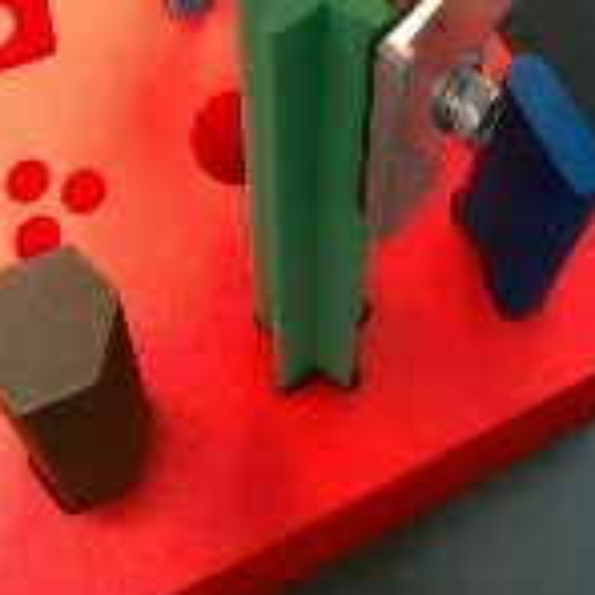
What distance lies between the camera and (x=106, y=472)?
16.2 centimetres

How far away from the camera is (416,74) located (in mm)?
106

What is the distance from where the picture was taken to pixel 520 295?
0.640 ft

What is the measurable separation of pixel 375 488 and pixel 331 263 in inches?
2.22

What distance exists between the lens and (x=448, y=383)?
0.197m

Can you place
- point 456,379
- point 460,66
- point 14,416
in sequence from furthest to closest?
1. point 456,379
2. point 14,416
3. point 460,66

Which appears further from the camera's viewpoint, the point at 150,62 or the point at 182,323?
the point at 150,62

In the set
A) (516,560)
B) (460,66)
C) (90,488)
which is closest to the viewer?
(460,66)

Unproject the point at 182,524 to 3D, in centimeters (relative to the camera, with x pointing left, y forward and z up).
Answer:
(3.1, 17.5, -4.7)

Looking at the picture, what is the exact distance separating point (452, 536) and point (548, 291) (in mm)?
78

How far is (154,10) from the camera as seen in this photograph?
25.6 centimetres

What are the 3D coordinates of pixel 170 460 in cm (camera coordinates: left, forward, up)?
(3.6, 18.2, -3.5)

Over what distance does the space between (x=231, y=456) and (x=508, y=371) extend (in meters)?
0.089

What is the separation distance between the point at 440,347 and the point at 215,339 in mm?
72

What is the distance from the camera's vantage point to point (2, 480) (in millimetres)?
178

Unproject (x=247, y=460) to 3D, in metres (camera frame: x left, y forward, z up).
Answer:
(0.014, 0.183, -0.035)

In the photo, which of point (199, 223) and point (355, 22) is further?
point (199, 223)

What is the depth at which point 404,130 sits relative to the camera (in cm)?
11.2

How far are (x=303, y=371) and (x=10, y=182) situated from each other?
11.7 centimetres

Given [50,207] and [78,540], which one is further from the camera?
[50,207]

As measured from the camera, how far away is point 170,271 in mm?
207

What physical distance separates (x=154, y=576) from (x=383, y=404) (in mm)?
75

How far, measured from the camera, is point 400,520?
22.0 cm
